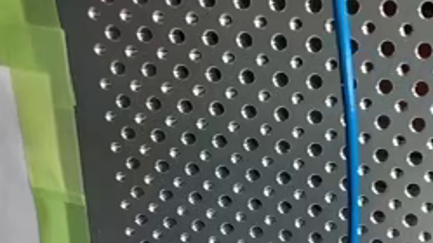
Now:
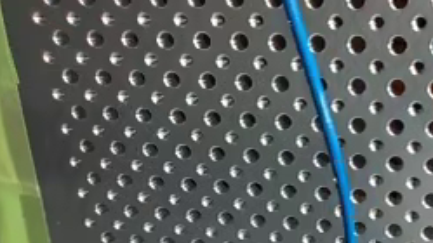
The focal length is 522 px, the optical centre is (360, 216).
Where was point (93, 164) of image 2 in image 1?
[137, 179]
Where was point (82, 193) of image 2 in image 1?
[124, 204]
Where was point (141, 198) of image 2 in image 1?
[180, 211]
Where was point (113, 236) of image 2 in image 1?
out of view
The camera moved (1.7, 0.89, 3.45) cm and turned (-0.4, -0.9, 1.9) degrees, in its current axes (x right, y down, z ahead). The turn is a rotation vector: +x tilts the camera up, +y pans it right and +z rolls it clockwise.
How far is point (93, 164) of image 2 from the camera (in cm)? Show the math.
In image 1: (137, 179)
Lens distortion: small
With the camera's turn undone = (137, 179) rotated by (0.4, 0.9, -1.9) degrees = (145, 183)
Parallax in x = 145 - 93 = 52 px
Pixels from centre = 145 - 360 = -215 px
Depth = (focal length × move right - pixels from centre × move ahead) / parallax = (522 × 1.7 - (-215) × 3.45) / 52 = (887.4 - (-741.75)) / 52 = 1629.15 / 52 = 31.3 cm
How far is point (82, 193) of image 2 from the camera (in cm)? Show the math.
In image 1: (124, 204)
Lens distortion: small
With the camera's turn undone = (124, 204) rotated by (0.4, 0.9, -1.9) degrees = (133, 208)
Parallax in x = 133 - 82 = 51 px
Pixels from centre = 133 - 360 = -227 px
Depth = (focal length × move right - pixels from centre × move ahead) / parallax = (522 × 1.7 - (-227) × 3.45) / 51 = (887.4 - (-783.15)) / 51 = 1670.55 / 51 = 32.8 cm
